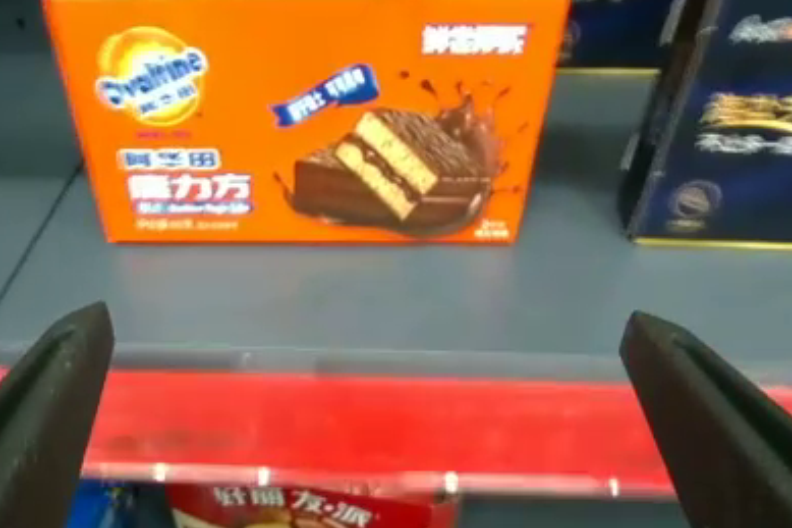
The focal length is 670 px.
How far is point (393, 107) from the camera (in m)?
0.242
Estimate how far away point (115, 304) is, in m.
0.260
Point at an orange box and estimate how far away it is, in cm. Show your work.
Location: (306, 107)
Edge pixels: (72, 112), (544, 112)
Apparent size = 544 - 72 = 472 px
True size: about 17.3 cm
Distance from the camera = focal length * true size / apparent size = 670 * 17.3 / 472 = 24.6 cm
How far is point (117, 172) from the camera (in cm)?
26.2
